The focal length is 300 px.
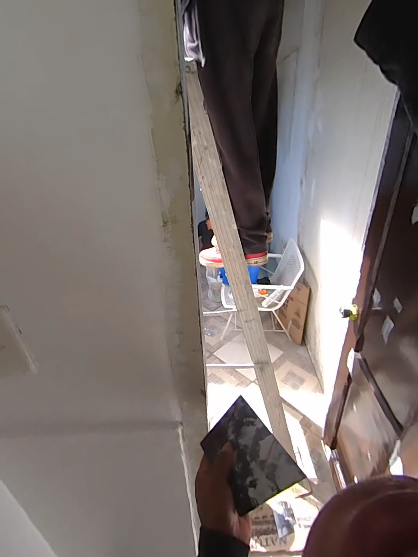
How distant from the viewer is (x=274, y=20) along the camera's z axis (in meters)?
0.826

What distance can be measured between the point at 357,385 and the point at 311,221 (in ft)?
5.257

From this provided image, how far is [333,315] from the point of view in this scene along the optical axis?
220.3 centimetres

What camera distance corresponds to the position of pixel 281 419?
1.518 meters

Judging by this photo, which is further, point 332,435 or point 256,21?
point 332,435

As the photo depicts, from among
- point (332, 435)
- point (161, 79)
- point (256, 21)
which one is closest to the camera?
point (161, 79)

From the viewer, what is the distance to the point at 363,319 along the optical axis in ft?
4.127

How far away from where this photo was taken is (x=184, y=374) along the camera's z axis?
1.521ft

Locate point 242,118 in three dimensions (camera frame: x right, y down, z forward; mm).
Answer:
(96, -464, 856)

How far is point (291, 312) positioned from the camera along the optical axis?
282.7 cm

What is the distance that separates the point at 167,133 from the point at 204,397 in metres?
0.393

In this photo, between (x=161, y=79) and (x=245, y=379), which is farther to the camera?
(x=245, y=379)

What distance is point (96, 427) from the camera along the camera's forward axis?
51.8 centimetres

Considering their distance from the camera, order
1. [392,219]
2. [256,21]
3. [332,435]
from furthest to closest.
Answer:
[332,435]
[392,219]
[256,21]

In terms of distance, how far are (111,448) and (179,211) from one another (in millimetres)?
1043

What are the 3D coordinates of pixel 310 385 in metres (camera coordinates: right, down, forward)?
(0.836, 0.886, 2.445)

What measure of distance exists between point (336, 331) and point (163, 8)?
2.275 m

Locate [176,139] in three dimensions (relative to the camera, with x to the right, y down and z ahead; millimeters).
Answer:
(-32, -138, 295)

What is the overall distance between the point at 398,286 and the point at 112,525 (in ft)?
4.341

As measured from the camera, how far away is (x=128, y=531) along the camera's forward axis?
3.375ft

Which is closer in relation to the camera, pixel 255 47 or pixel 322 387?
pixel 255 47

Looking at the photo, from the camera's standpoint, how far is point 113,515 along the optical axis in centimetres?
103.4

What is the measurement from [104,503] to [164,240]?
111.6 cm
